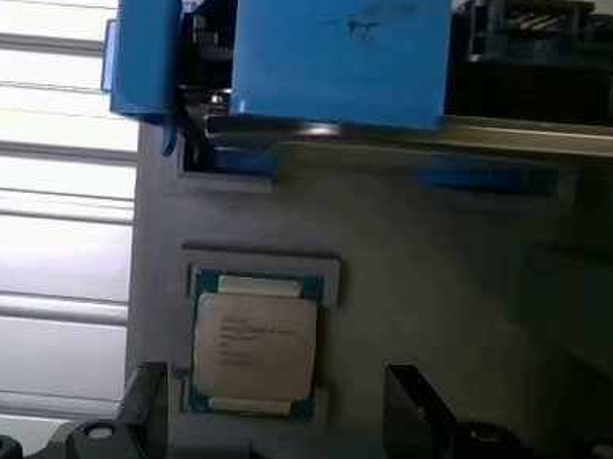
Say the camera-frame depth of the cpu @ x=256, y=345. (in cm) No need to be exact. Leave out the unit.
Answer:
22
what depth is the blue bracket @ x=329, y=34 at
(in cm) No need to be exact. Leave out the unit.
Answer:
7
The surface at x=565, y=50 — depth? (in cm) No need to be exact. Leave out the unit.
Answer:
8
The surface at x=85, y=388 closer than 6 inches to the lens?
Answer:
no
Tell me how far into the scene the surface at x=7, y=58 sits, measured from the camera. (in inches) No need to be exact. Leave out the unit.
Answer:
9
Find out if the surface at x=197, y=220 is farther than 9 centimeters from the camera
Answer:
yes
